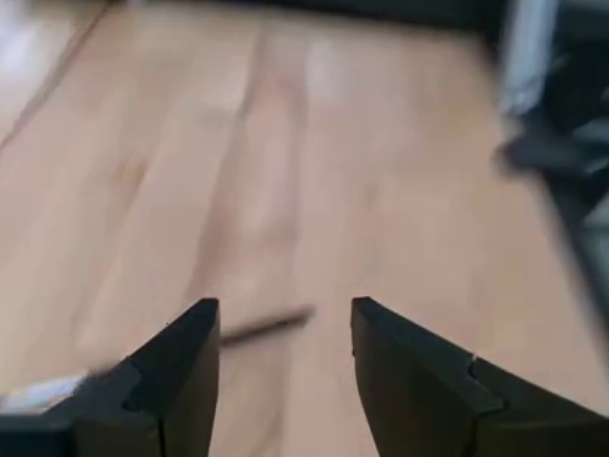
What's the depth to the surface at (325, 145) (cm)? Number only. 32.7
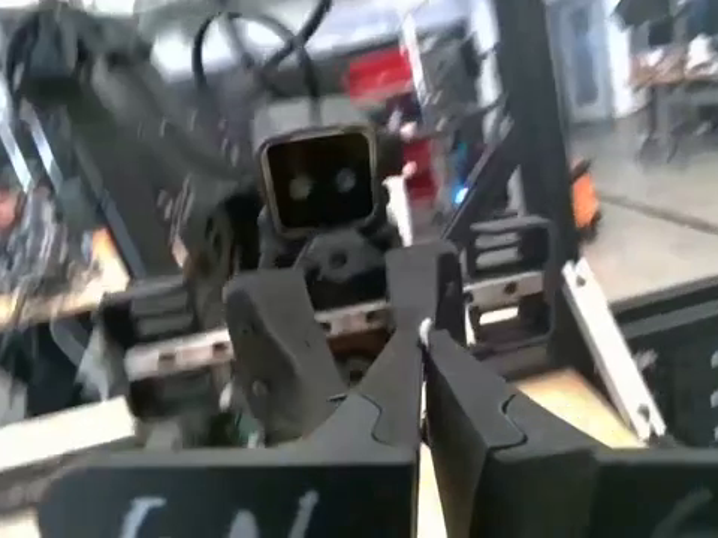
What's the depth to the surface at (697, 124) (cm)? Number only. 387.9
